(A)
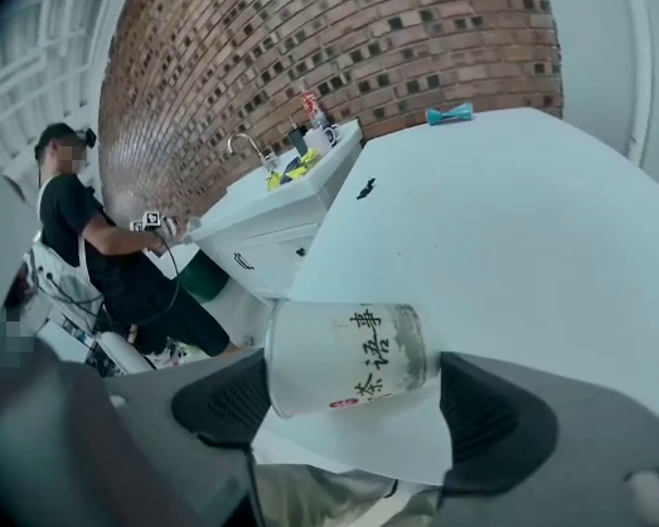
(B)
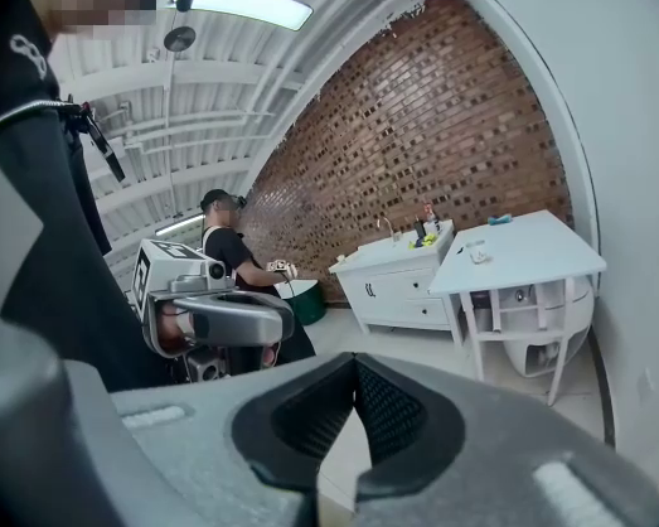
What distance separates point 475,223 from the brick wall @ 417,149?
70.6 centimeters
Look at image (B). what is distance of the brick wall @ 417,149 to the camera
119.0 centimeters
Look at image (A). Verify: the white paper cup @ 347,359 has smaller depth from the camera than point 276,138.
yep
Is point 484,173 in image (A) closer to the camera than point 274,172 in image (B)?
yep
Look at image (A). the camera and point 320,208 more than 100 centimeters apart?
nope
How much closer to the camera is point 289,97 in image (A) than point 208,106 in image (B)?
89.0 centimeters
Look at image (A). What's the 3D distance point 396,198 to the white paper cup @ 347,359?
27.0 centimeters
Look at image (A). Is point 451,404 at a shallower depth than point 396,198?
yep
